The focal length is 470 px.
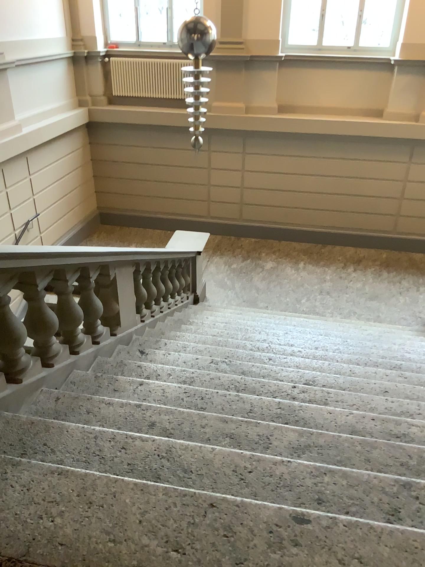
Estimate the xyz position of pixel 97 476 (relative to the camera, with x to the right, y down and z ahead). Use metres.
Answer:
(-0.41, 0.71, 1.68)

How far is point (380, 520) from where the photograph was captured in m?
1.62

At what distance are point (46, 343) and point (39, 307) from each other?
22 centimetres

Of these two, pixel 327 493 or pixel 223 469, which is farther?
pixel 223 469

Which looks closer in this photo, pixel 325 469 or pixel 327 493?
pixel 327 493

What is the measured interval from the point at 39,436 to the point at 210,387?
1.12 meters

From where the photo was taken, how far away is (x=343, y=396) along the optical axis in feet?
9.66

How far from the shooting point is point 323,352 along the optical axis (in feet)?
13.3

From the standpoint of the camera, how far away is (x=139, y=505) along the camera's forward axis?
5.15ft

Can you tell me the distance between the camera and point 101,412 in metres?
2.33

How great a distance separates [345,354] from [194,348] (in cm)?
129

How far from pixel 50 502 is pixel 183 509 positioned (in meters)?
0.45

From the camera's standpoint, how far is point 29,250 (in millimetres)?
2197

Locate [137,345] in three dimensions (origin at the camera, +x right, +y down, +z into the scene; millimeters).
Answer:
(-580, 532, 3666)

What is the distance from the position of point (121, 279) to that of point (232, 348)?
1.10 metres

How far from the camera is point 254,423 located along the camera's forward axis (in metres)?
2.39

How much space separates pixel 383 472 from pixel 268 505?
0.63 m

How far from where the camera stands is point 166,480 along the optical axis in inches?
70.3

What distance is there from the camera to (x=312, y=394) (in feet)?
9.71

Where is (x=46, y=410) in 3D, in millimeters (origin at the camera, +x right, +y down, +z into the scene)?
(-805, 645, 2289)
